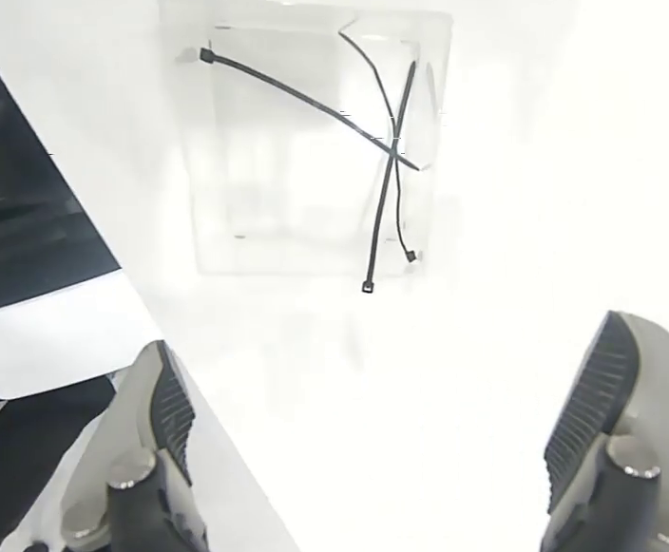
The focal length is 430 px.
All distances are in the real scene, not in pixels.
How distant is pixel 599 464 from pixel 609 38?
0.186 m

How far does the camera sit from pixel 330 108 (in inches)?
7.49

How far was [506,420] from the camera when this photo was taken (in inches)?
9.96

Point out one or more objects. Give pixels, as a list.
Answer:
- clear tray [226,219]

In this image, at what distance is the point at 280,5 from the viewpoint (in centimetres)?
17.7

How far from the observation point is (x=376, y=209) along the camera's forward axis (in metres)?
0.206

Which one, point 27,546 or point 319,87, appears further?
point 27,546

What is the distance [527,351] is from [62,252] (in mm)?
562

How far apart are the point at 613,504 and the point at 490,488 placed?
0.251 meters

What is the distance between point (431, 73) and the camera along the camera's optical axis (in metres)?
0.184

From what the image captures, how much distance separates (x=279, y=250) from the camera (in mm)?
214

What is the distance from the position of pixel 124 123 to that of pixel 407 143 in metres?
0.121

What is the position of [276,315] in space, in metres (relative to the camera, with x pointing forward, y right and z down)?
(0.228, -0.029, 0.022)

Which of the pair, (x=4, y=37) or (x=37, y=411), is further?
(x=37, y=411)

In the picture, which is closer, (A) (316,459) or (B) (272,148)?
(B) (272,148)

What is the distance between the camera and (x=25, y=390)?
25.03 inches

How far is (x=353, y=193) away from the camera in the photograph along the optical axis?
0.204 metres

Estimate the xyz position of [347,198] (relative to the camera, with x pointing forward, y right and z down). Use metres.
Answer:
(0.204, 0.008, -0.036)
